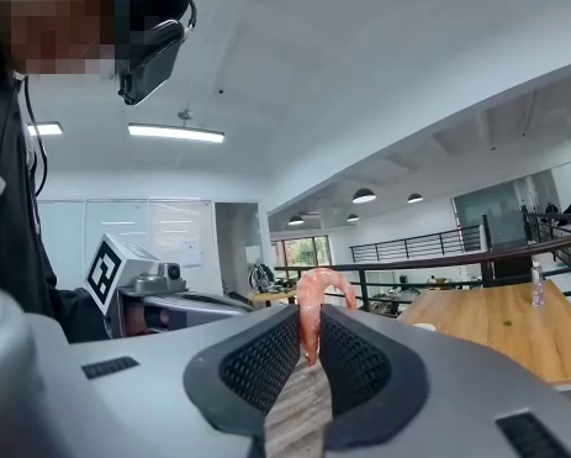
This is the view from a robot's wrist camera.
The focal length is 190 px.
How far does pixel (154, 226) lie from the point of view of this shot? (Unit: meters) roughly 2.58 metres
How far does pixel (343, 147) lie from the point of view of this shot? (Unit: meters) roughly 1.90 metres
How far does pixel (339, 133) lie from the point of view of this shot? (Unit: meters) roughly 1.94 metres
